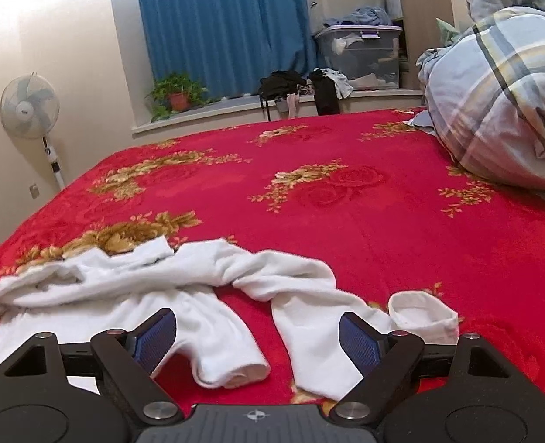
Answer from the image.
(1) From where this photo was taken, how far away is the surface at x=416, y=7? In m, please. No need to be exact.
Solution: Approximately 1.65 meters.
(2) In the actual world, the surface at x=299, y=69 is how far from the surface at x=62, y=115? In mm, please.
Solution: Approximately 1856 millimeters.
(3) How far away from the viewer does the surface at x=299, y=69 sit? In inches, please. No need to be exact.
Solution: Approximately 98 inches.
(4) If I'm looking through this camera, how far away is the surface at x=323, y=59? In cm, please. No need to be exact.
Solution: Approximately 232 centimeters.
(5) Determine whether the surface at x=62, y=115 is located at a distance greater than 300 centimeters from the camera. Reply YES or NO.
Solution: NO.
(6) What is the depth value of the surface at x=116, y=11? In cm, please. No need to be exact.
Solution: Approximately 170 centimeters.
